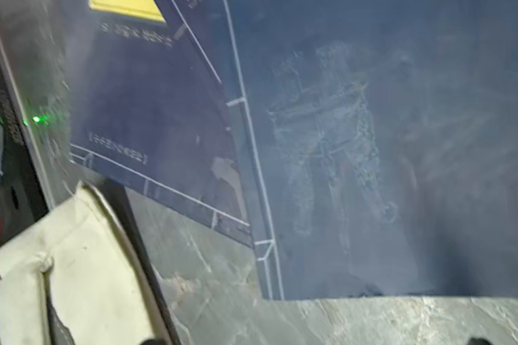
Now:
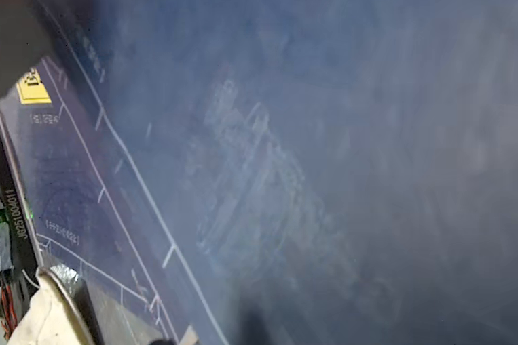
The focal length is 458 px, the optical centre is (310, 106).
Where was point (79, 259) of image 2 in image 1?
[146, 179]
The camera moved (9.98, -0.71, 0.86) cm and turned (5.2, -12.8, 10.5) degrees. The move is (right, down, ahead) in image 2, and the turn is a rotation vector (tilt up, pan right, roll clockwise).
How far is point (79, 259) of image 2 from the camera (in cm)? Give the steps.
Match in image 1: (146, 179)
Lens distortion: small, but non-square pixels can throw off triangulation
Depth ≈ 24.0 cm
